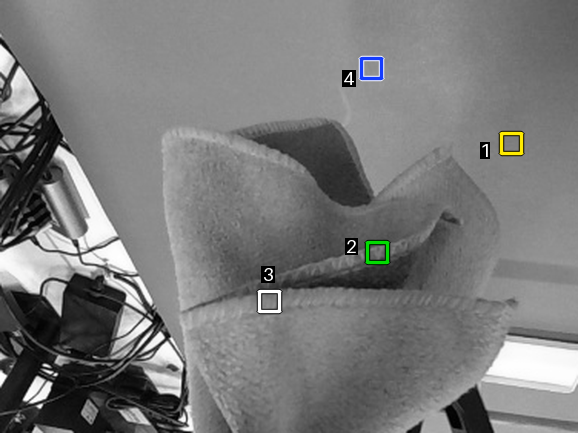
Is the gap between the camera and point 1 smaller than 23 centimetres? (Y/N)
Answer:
N
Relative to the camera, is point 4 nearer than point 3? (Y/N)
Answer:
N
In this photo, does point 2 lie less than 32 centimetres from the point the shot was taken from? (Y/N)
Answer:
Y
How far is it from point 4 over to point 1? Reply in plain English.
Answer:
That's roughly 13.5 centimetres.
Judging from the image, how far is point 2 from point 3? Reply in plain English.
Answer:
Somewhere around 3.2 centimetres.
